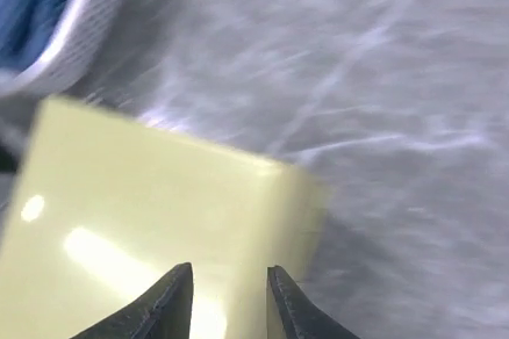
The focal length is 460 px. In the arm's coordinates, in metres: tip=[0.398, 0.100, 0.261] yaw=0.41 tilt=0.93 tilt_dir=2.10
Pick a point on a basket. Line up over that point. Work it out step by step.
Basket: at (90, 22)
Where the gripper would land: (251, 265)
Offset right in the picture ≈ -0.154 m
Offset up in the picture ≈ 0.187 m
Picture right, in the arm's axes = (cos(yaw), sin(yaw)) = (cos(0.41), sin(0.41)) = (0.917, 0.399)
Picture up, in the arm's axes = (-sin(yaw), cos(yaw)) = (-0.399, 0.917)
Move = offset right · picture right + offset up · picture up = -0.154 · (0.917, 0.399) + 0.187 · (-0.399, 0.917) = (-0.216, 0.110) m
New position = tip + move = (0.398, 0.100) + (-0.216, 0.110) = (0.182, 0.210) m
Length of the move = √((-0.216)² + 0.110²) = 0.242 m
Lined up to begin with (within 0.02 m)? 0.242 ≥ 0.02, so no
